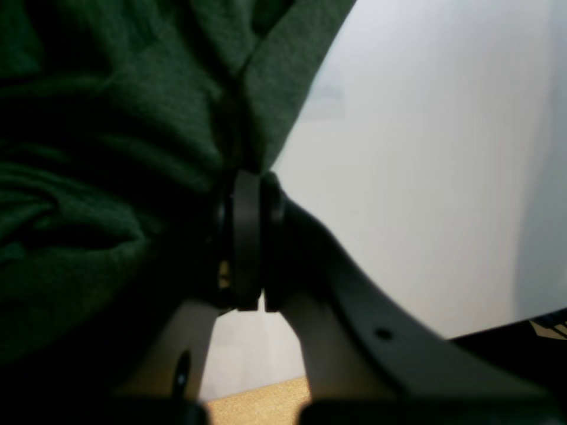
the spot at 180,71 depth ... 11.2 cm
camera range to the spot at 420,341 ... 5.7 cm
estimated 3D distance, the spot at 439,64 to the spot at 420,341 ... 16.2 cm
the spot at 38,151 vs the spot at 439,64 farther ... The spot at 439,64
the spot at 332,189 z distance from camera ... 16.2 cm
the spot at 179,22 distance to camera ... 11.0 cm
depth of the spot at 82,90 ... 9.8 cm
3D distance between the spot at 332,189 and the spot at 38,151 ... 12.2 cm
